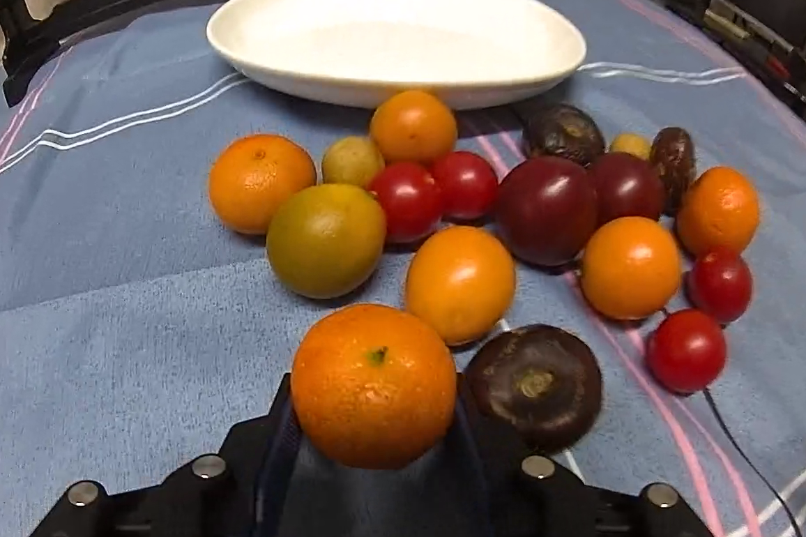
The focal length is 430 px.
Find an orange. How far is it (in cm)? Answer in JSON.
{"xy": [375, 387], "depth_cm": 9.4}
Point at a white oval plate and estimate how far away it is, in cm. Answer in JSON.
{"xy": [392, 31], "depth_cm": 28.0}
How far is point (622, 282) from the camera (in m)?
0.126
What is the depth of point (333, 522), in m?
0.107
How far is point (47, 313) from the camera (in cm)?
14.5
